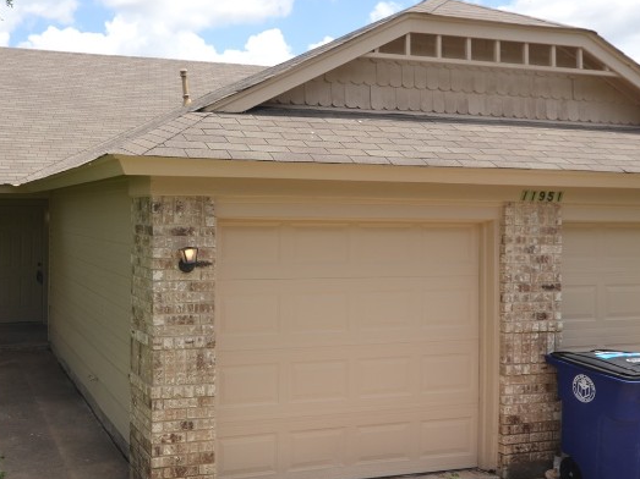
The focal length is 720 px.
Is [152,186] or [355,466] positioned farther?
[355,466]

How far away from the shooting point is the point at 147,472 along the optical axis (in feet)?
18.4

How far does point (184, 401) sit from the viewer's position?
5.58m

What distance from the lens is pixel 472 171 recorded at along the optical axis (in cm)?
634

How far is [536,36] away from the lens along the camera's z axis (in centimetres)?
798

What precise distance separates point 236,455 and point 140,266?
69.4 inches

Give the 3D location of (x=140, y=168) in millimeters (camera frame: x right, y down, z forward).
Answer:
(-1308, -518, 5083)

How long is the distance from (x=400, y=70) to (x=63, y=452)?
200 inches

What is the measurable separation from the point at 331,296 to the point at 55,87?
10.8 metres

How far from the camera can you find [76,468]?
6379mm

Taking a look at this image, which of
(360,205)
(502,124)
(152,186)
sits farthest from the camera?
(502,124)

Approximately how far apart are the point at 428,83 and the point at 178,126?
9.75ft

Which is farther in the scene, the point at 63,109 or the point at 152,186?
the point at 63,109

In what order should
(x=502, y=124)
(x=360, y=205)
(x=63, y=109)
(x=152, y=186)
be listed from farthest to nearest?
(x=63, y=109) > (x=502, y=124) > (x=360, y=205) > (x=152, y=186)

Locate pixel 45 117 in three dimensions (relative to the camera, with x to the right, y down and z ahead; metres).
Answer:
(-5.39, -2.39, 13.41)

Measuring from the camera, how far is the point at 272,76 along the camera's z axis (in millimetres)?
6738

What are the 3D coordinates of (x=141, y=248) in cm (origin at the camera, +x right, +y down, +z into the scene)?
(-144, 8, 568)

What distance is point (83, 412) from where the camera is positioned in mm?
8062

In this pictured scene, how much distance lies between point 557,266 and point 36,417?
558cm

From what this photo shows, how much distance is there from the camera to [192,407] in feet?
18.4

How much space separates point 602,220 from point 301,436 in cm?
357

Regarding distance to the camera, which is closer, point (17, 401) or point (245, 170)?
point (245, 170)

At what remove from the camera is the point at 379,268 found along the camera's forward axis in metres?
6.59
